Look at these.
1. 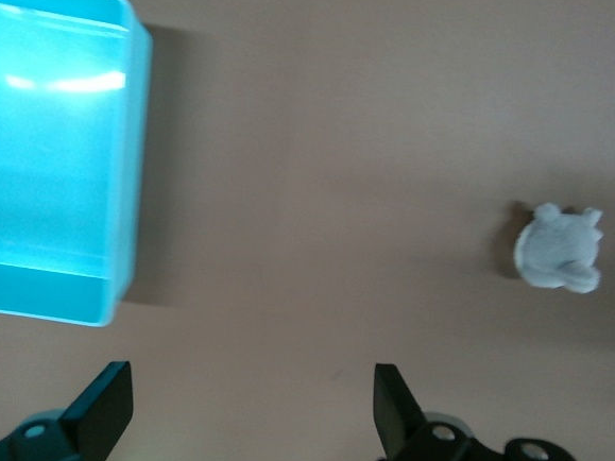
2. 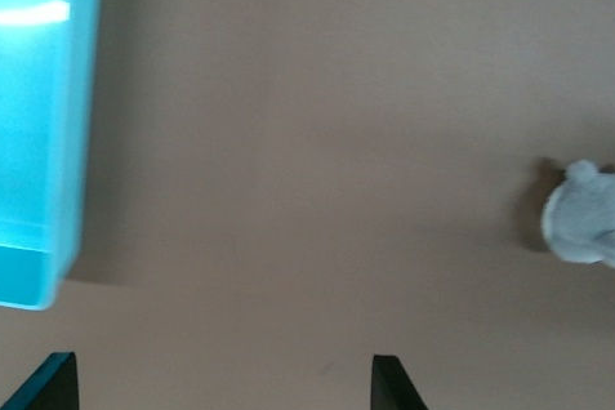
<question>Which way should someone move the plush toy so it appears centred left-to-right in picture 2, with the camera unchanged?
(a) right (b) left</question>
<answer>b</answer>
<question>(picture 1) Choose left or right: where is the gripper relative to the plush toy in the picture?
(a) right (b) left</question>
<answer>b</answer>
